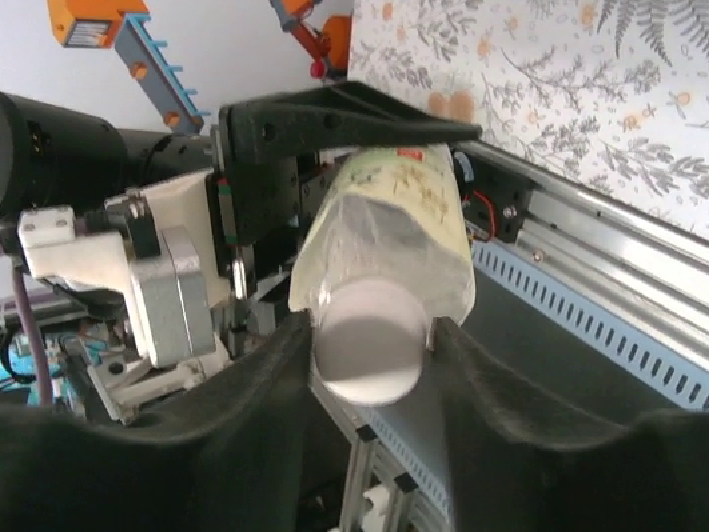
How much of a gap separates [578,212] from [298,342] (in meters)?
0.41

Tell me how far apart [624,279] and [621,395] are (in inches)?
4.18

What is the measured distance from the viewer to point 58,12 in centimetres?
58.3

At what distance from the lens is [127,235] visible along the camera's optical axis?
18.1cm

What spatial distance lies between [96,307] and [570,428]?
25.6 centimetres

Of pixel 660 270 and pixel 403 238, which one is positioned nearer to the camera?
pixel 403 238

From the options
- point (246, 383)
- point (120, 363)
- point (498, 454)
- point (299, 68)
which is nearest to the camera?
point (498, 454)

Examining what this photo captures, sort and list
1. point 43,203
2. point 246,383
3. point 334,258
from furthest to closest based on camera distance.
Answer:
point 43,203 → point 334,258 → point 246,383

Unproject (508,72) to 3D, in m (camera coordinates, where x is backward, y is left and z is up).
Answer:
(-0.492, -0.147, 0.186)

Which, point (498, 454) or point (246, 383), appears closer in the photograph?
point (498, 454)

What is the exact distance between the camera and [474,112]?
1.771 feet

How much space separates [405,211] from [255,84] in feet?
2.07

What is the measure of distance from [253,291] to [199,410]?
0.17m

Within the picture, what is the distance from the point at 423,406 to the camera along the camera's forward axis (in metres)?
0.73

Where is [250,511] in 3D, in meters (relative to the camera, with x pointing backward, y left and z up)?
(-0.078, 0.015, -0.036)

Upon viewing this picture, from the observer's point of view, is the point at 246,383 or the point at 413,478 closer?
the point at 246,383

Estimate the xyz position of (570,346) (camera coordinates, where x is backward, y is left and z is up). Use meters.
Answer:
(-0.493, -0.207, -0.076)

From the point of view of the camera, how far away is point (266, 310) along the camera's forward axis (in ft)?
0.80

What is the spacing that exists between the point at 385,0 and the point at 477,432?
0.65m

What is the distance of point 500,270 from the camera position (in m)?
0.55

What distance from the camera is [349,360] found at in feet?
0.45

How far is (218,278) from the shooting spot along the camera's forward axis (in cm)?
24.0

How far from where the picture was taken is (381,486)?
0.88 m
